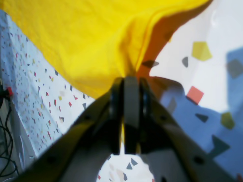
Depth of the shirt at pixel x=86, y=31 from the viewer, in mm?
187 millimeters.
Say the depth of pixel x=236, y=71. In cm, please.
8.7 centimeters.
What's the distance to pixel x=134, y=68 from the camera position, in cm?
12.3 centimeters.
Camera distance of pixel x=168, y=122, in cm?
8.2 centimeters.
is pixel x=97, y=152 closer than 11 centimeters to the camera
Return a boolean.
True
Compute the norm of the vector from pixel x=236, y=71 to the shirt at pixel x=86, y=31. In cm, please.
14.4 centimeters.
